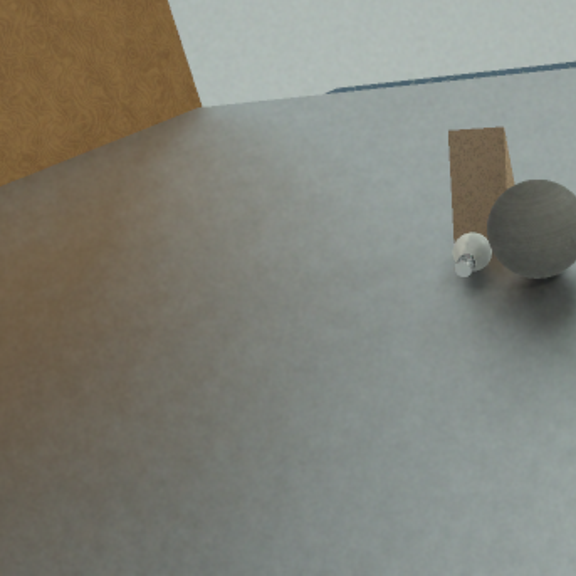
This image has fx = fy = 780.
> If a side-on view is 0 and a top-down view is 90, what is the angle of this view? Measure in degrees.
22
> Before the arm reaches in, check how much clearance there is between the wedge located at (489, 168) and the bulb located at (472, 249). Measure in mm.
33
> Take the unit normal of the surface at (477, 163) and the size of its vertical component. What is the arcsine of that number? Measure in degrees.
16
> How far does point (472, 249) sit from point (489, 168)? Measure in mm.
86
